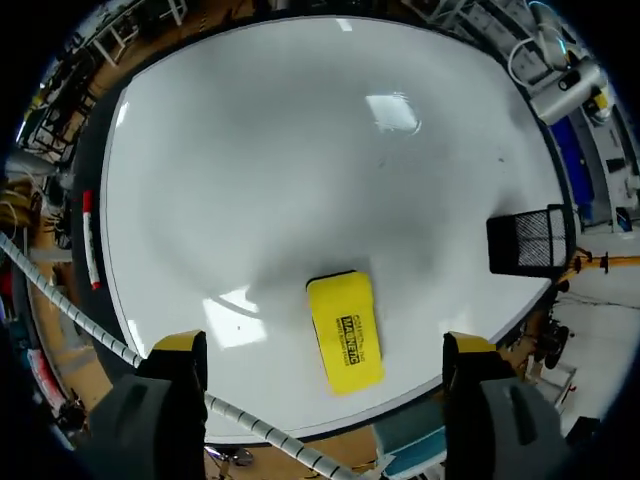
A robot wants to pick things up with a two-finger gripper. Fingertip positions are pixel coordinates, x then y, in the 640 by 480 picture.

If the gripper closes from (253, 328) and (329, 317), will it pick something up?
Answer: No

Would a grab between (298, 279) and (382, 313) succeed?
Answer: Yes

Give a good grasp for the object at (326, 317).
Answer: [[305, 341], [382, 322]]

